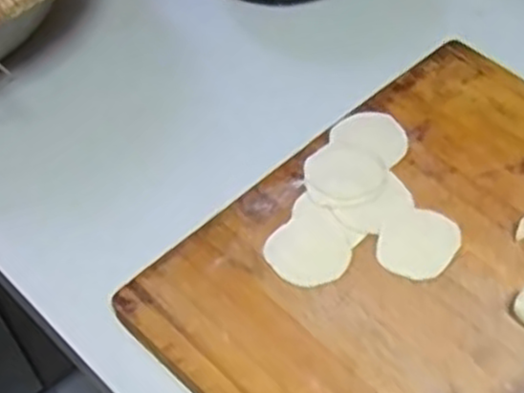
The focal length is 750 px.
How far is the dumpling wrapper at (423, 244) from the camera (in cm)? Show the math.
Edge pixels: (376, 244), (461, 244)
Real span ≈ 5.7 cm
Span in pixels = 461 - 376 = 85 px
Depth = focal length · real span / span in pixels = 750 · 5.7 / 85 = 50.3 cm
